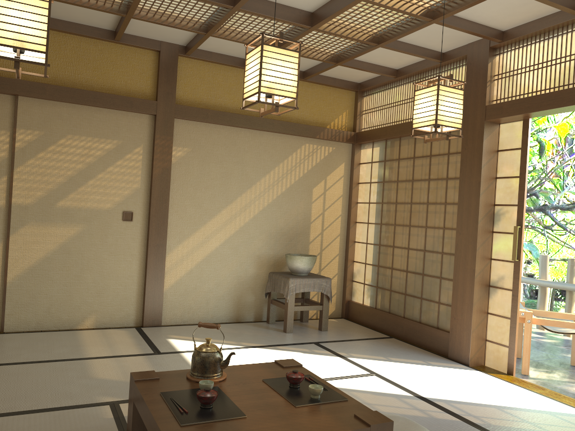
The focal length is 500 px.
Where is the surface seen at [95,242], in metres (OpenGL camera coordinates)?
(-1.94, -0.28, -5.03)

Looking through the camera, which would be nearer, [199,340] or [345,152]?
[199,340]

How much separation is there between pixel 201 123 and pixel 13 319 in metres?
2.70

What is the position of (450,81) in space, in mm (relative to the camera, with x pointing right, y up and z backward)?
(1001, 825, -3056)

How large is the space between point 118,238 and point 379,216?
9.71ft

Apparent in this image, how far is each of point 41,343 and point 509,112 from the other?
4.52 metres

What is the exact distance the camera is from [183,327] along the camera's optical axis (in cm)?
528

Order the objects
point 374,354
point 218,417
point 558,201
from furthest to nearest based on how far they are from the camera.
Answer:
point 558,201, point 374,354, point 218,417

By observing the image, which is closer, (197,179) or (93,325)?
(93,325)

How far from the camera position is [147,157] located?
5236 millimetres

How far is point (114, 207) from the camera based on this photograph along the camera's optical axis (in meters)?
5.10

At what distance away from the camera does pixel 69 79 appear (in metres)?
4.87

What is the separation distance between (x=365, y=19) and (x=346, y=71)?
1661 millimetres

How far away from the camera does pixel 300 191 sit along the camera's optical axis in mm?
6069

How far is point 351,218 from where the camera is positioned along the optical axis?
6.32 metres

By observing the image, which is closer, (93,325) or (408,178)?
(93,325)

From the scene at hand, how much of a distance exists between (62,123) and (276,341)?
300cm

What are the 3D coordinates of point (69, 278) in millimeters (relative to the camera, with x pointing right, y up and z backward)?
(-2155, -626, -4932)

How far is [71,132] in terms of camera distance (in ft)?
16.1

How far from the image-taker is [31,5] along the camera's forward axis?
202 cm

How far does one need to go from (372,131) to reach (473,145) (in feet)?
5.30

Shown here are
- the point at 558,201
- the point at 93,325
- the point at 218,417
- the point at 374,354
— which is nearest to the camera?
the point at 218,417

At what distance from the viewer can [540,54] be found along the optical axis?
4.14 metres
